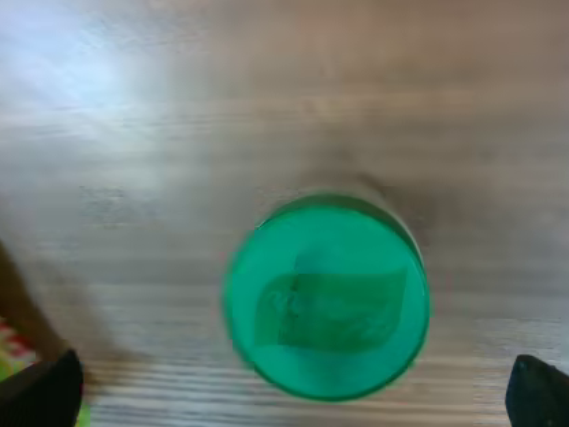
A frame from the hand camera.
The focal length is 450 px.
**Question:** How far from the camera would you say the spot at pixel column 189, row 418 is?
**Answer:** around 0.254 metres

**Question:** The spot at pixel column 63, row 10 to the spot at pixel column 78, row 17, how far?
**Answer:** around 0.009 metres

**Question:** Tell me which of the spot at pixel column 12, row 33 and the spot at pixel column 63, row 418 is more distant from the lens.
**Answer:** the spot at pixel column 12, row 33

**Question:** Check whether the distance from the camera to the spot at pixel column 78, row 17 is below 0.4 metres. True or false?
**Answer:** true

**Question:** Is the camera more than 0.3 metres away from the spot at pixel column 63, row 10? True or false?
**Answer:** false

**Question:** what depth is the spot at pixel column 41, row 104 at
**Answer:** around 0.235 metres

